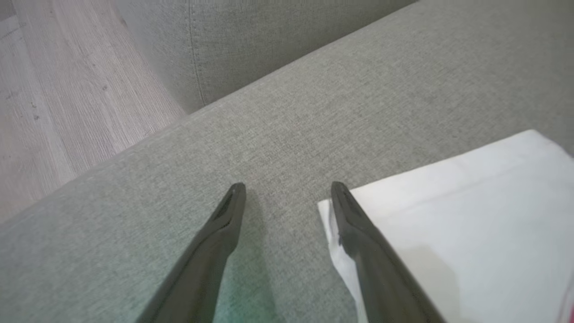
Which of the two, the spot at (131, 103) or the spot at (264, 127), is further from the camera?
The spot at (131, 103)
More than 100 cm between the camera and the spot at (75, 41)? (Y/N)
N
Looking at this photo, what's the depth of the white sleeve at (448, 224)? Measure in centimetres.
10.4 cm
Where along the depth axis is the spot at (361, 98), counting from the camera? Measure in centimetres.
13.0 cm
Compute the depth of the spot at (138, 208) in camera coordinates. Measure in centimetres.
10.6 cm
I need the actual distance from the spot at (66, 293) to the white sleeve at (448, 224), not the on-screen one. Measure in centimetres.
18.3 cm
